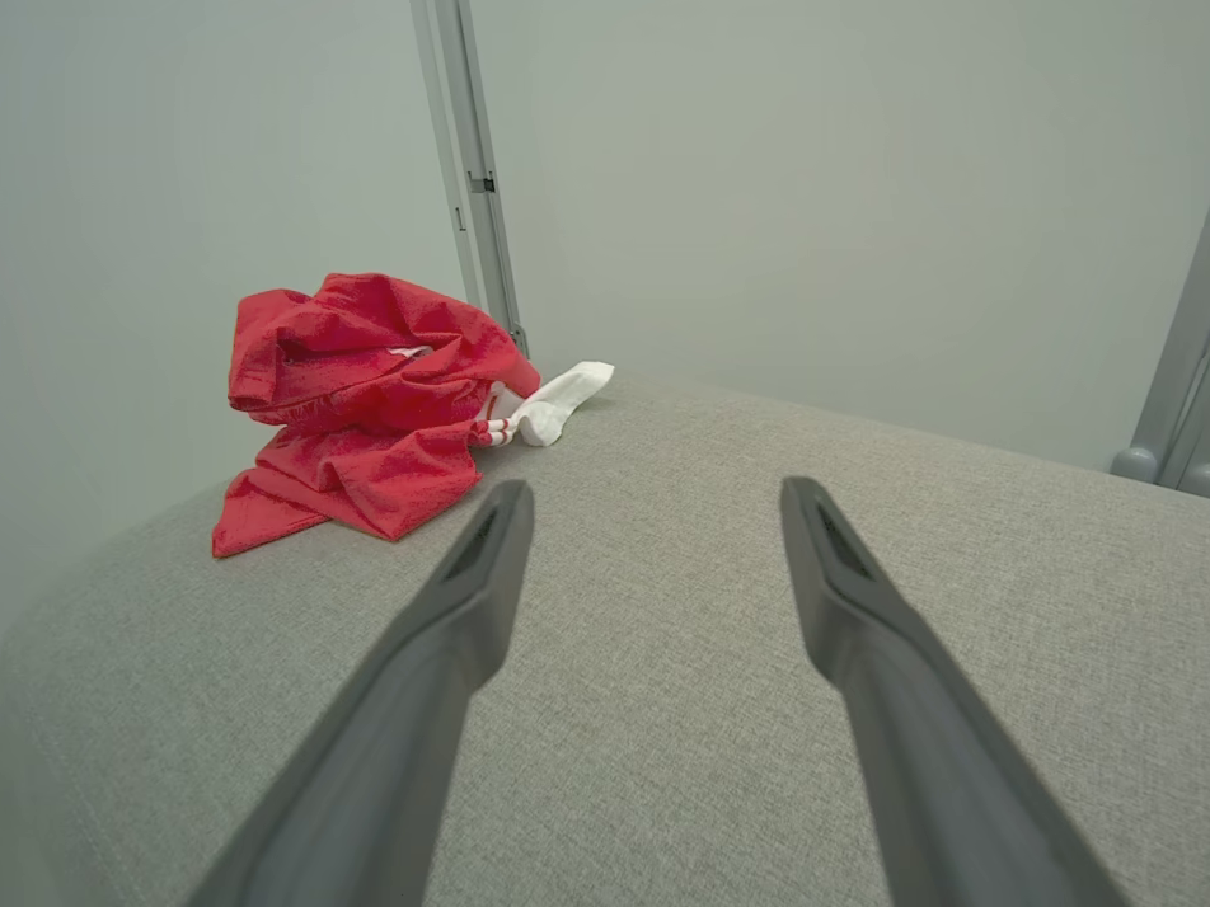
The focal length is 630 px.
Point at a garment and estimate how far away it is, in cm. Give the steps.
Position in the image: (376, 365)
Edge pixels: (253, 418), (602, 384)
Span in the image = √((602 - 253)² + (418 - 384)²) = 351 px
True span ≈ 24.5 cm
Depth = focal length × true span / span in the image = 630 × 24.5 / 351 = 44.0 cm
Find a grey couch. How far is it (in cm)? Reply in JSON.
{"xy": [1196, 642], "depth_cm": 26.1}
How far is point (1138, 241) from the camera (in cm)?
59.1
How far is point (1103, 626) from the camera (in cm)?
27.1
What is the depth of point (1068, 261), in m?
0.633
